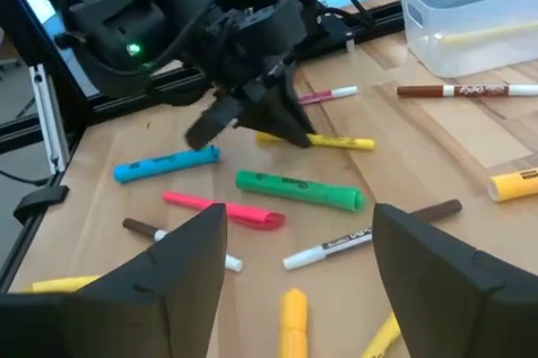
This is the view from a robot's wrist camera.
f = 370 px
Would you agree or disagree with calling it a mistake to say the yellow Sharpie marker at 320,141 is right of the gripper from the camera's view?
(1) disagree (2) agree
1

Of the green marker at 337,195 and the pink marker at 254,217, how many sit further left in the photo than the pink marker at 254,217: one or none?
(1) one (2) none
2

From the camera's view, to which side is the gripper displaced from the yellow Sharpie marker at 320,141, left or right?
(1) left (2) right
1

